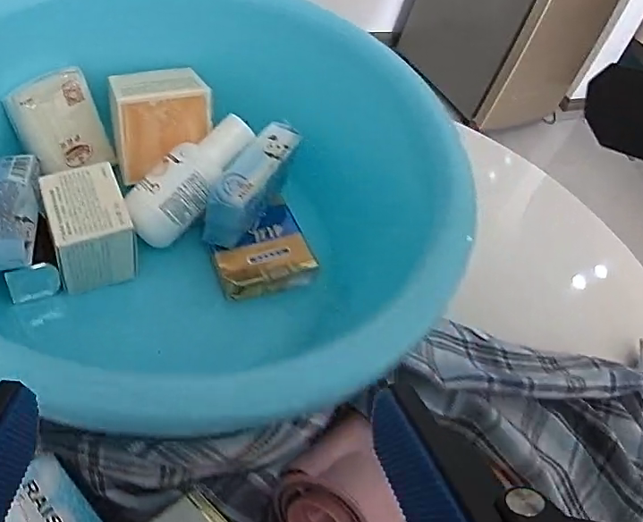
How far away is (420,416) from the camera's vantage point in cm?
10.4

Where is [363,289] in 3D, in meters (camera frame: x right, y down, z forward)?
(0.022, 0.014, 0.281)

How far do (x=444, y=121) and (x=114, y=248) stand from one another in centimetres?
19.0

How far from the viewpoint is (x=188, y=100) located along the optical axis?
0.31 m

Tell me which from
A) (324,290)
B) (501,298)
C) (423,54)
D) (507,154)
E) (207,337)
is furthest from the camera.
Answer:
(423,54)

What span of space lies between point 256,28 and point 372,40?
0.08 meters

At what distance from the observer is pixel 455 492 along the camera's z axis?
0.08 meters

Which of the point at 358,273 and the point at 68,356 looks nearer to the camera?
the point at 68,356

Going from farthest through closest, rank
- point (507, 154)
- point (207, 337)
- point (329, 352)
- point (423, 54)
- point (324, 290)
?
point (423, 54) > point (507, 154) > point (324, 290) > point (207, 337) > point (329, 352)

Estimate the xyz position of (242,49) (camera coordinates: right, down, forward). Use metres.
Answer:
(-0.049, -0.141, 0.345)

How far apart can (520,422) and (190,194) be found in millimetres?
238

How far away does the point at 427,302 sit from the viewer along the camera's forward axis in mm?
208

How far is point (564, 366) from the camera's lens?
329mm

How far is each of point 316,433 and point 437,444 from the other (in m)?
0.17

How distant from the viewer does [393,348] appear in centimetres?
19.2

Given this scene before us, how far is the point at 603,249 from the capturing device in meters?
0.48

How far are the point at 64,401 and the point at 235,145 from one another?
0.20 m

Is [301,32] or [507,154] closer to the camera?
[301,32]

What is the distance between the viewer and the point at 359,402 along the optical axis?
10.88 inches

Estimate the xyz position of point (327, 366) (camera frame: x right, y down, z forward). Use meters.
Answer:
(0.003, 0.034, 0.178)

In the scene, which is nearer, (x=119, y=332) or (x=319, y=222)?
(x=119, y=332)

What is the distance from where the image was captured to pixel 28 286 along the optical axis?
266 millimetres

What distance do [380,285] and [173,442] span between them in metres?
0.12
